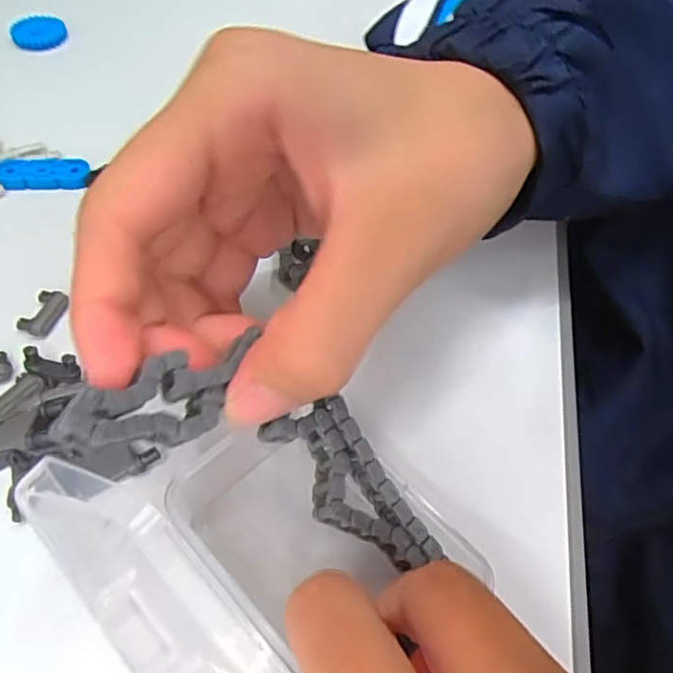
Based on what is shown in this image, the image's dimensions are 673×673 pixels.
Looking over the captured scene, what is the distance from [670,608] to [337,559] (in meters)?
0.19

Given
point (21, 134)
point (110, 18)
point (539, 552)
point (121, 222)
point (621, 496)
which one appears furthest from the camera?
point (21, 134)

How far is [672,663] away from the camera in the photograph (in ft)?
0.86

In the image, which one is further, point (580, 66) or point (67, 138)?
point (67, 138)

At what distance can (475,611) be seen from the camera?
11.1 cm

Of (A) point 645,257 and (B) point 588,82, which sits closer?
(B) point 588,82

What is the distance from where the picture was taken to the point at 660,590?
28.3 cm

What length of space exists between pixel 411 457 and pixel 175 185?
0.368 feet

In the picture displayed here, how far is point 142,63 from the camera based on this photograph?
0.52 metres

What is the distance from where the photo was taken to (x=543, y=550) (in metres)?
0.18

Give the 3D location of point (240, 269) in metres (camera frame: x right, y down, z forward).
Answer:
(-0.029, -0.021, 0.187)

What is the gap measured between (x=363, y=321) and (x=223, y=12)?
413 mm

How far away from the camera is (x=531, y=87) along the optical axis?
15.9 centimetres

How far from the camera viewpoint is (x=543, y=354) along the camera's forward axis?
224mm

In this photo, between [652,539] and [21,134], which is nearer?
[652,539]

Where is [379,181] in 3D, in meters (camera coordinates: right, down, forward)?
(0.010, -0.034, 0.135)

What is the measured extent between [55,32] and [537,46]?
262mm

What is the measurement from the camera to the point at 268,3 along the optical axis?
430 mm

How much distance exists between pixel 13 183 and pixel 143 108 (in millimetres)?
356

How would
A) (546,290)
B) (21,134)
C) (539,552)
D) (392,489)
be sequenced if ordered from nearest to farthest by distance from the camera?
1. (392,489)
2. (539,552)
3. (546,290)
4. (21,134)

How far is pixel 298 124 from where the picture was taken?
0.13 metres

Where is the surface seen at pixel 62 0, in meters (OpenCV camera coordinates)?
(-0.210, -0.258, 0.464)
